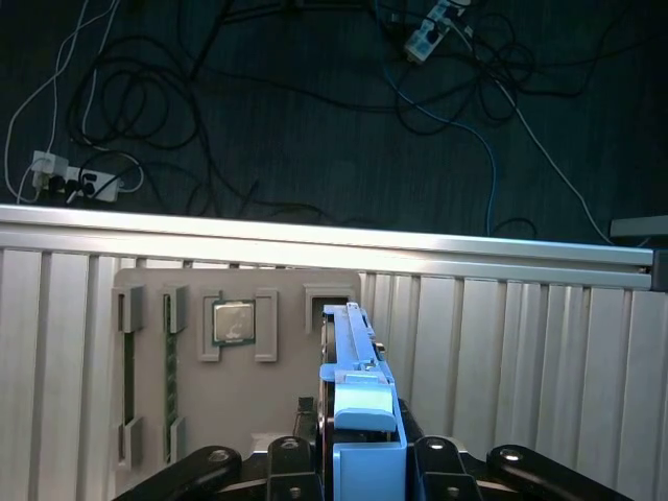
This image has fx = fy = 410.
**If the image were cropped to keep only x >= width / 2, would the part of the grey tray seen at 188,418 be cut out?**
Yes.

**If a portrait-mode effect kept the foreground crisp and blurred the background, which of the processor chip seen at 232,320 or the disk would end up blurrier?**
The processor chip.

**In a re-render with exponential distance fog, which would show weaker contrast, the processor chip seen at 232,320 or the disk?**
The processor chip.

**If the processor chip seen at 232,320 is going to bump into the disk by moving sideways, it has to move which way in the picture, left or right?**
Right.

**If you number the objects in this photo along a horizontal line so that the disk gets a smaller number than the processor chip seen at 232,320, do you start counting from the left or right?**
Right.

